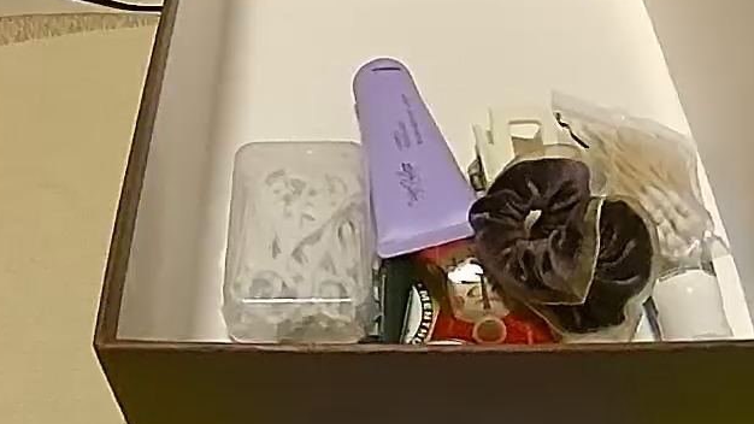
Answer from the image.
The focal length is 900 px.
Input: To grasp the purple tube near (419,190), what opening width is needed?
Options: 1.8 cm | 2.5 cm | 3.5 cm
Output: 3.5 cm
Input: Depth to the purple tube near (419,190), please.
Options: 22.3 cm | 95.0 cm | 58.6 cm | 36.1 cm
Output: 36.1 cm
